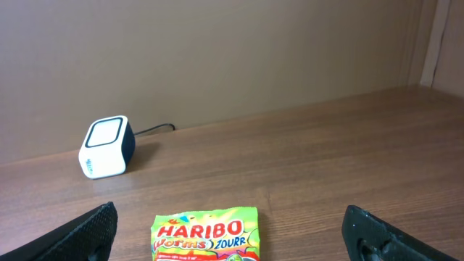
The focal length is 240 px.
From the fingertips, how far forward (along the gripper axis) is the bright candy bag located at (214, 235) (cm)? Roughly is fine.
That'd be 13 cm.

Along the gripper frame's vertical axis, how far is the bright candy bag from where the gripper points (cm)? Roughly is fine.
Offset is 16 cm down.

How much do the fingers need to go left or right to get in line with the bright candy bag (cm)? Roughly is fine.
2 cm left to line up with the bright candy bag.

